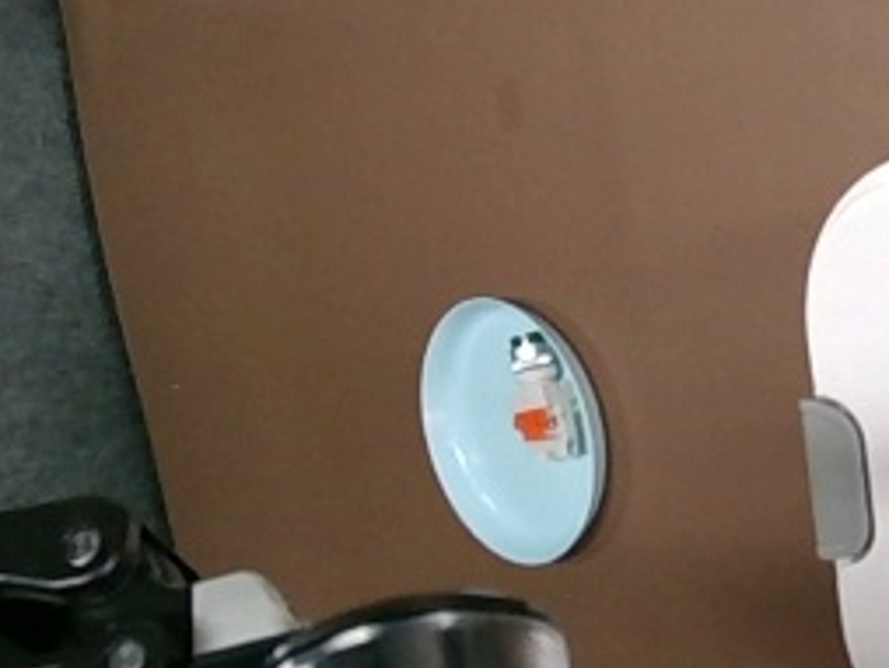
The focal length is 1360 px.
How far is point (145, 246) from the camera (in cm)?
131.5
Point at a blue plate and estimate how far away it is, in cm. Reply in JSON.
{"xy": [512, 424], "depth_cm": 90.6}
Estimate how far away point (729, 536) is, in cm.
80.4
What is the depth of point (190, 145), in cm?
119.8
